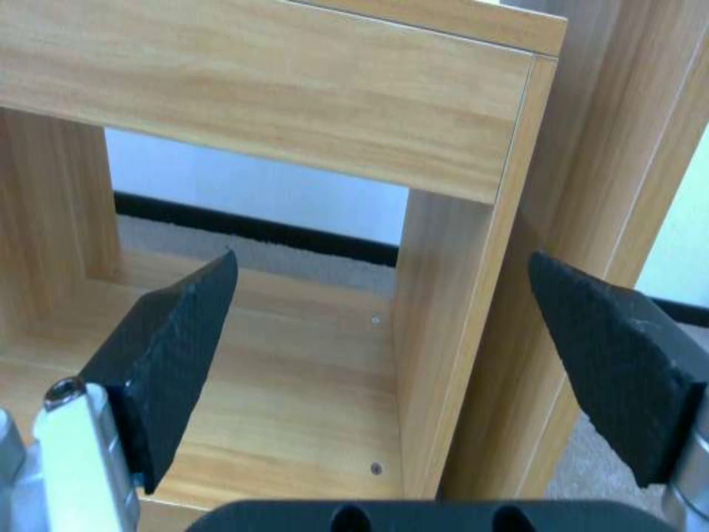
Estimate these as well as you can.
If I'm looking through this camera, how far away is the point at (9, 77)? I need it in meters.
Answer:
0.251 meters
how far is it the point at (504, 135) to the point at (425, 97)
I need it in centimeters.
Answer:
5.8 centimeters
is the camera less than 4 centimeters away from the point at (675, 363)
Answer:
no
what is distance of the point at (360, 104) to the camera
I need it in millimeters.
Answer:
245 millimeters
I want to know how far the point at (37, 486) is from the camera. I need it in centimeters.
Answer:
6.6 centimeters
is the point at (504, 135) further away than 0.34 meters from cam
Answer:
no
